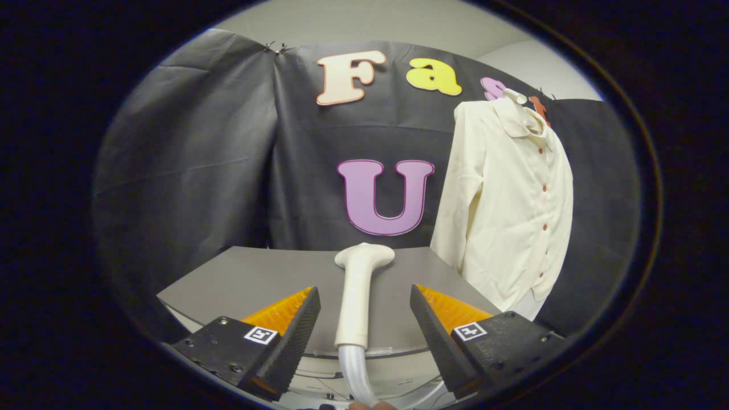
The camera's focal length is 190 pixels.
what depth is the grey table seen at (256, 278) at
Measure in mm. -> The grey table seen at (256, 278) sits about 264 mm away.
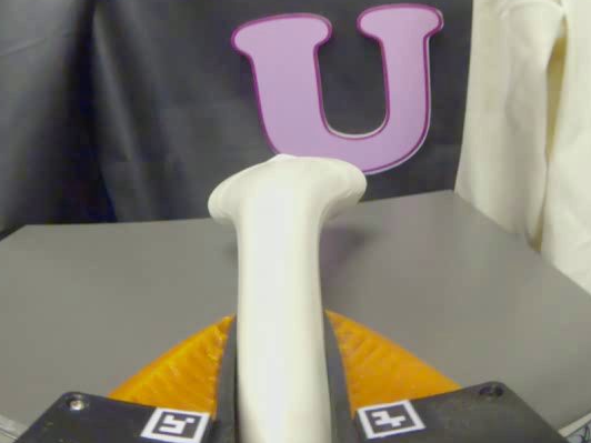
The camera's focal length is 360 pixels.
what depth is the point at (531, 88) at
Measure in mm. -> The point at (531, 88) sits about 182 mm away.
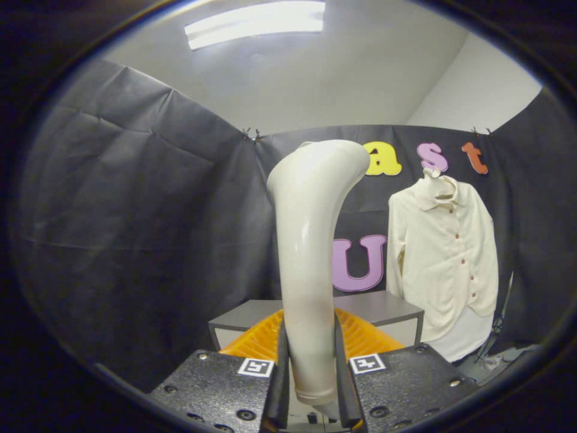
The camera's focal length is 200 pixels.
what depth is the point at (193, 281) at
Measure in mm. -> The point at (193, 281) sits about 546 mm away.
